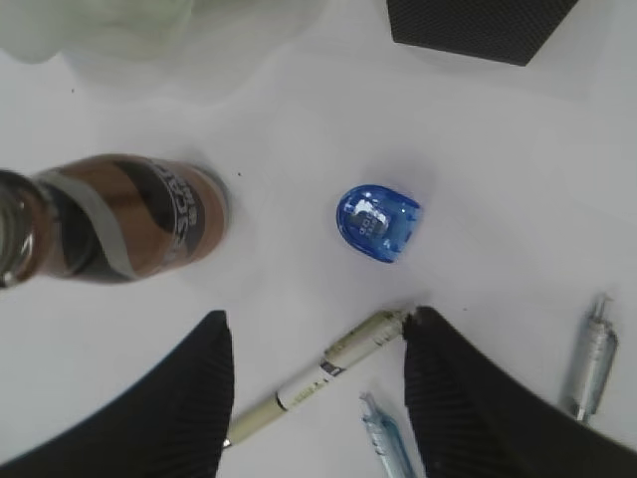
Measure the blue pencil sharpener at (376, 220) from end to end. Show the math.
True span ~ 4.1 cm
Edge pixels: (339, 202), (410, 237)
Span in pixels = sqrt((410 - 339)**2 + (237 - 202)**2) = 79 px
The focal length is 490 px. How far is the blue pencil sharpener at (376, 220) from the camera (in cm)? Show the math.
Distance = focal length * true span / span in pixels = 490 * 4.1 / 79 = 25.4 cm
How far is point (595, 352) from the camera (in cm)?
24.0
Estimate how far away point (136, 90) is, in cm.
29.7
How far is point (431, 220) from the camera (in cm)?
26.3
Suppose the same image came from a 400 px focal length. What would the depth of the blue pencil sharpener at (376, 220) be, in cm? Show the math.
Distance = focal length * true span / span in pixels = 400 * 4.1 / 79 = 20.8 cm
